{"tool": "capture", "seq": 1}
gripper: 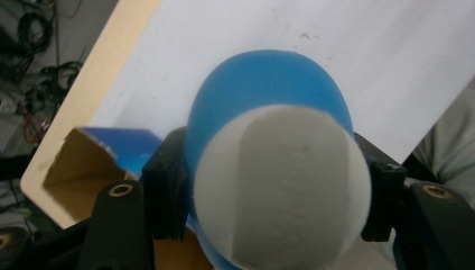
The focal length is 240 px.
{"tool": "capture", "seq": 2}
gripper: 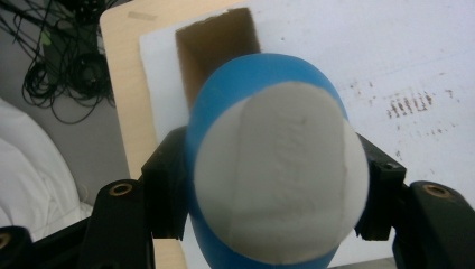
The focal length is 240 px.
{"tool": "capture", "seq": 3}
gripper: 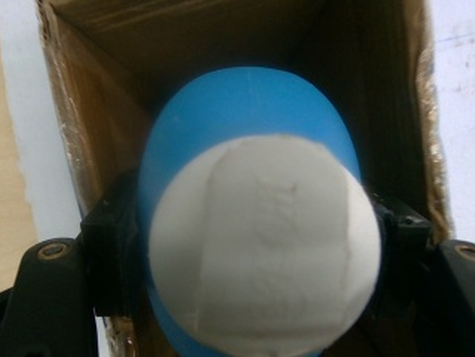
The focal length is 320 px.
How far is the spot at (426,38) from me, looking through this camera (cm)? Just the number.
8
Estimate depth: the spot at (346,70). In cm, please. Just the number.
13
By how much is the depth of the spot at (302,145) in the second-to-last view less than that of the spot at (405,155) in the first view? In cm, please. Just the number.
31
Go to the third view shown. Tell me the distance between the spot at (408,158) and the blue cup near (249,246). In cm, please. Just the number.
6
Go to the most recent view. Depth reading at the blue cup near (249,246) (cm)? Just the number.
7
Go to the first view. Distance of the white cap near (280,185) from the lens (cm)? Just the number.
7
